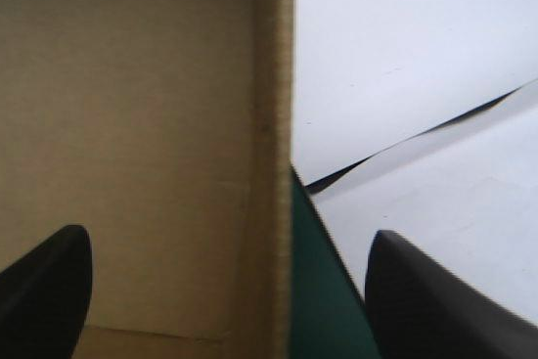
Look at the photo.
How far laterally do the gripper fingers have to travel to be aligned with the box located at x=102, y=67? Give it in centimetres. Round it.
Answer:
The arm's lateral step to align the jaws with the box located at x=102, y=67 is 6 centimetres left.
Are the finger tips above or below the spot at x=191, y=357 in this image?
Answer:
In the image, the finger tips are above the spot at x=191, y=357.
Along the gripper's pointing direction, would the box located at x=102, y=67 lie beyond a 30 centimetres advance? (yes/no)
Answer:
No.
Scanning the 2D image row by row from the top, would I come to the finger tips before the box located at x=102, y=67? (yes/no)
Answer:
No.
